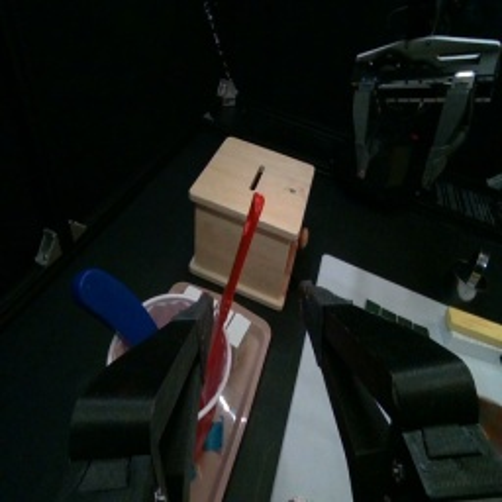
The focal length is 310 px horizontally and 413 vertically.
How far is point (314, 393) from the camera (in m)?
0.363
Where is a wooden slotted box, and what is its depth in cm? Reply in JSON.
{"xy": [222, 197], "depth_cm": 40.6}
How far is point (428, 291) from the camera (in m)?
0.495
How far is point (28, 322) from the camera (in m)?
0.371
